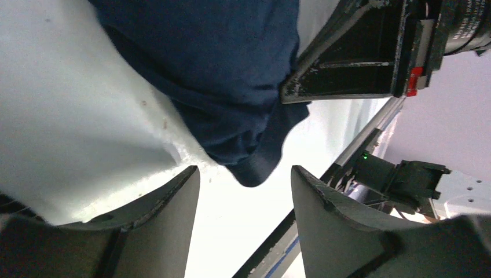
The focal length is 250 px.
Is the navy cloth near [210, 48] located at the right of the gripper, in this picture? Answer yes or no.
no
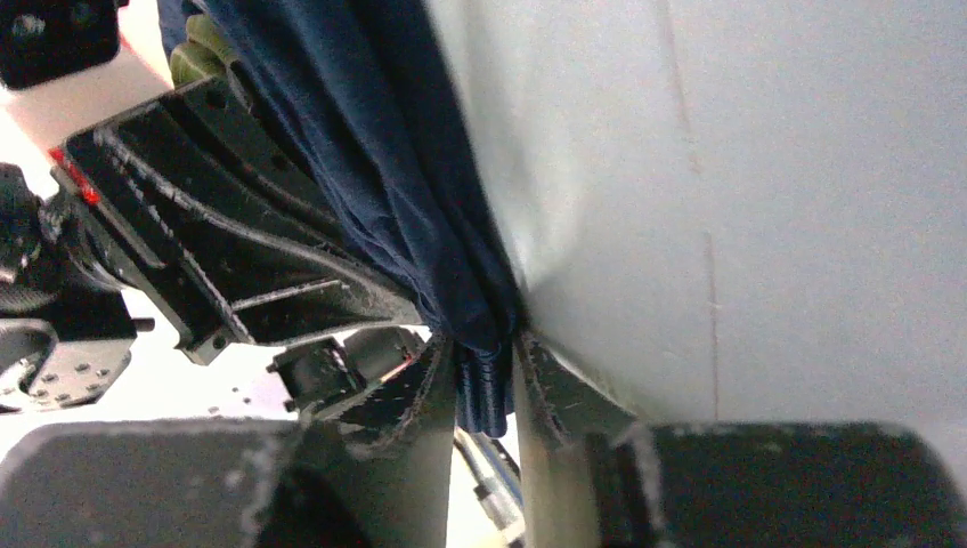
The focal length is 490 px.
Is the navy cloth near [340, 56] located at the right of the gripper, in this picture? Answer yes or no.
no
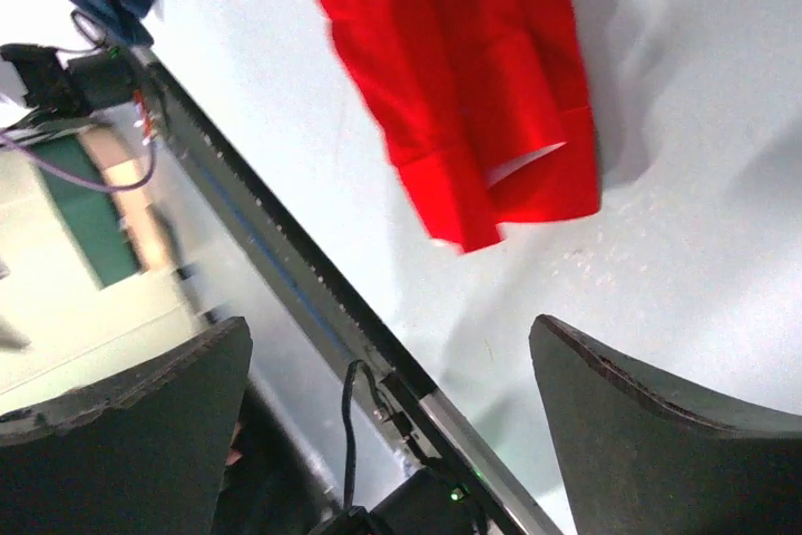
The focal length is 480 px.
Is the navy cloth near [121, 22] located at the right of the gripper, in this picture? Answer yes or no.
no
